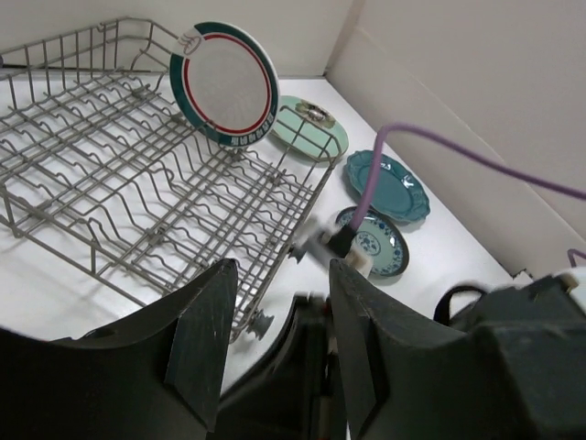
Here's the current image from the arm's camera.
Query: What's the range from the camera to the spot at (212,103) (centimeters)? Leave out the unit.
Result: 60.9
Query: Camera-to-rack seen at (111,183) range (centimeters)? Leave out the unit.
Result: 49.9
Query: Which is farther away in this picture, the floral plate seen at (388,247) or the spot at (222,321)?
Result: floral plate seen at (388,247)
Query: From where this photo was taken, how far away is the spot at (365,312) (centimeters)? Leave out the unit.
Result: 8.7
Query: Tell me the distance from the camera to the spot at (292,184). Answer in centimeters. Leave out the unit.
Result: 65.1
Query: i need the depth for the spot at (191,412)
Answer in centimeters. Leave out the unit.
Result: 8.7
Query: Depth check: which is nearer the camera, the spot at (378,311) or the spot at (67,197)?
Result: spot at (378,311)
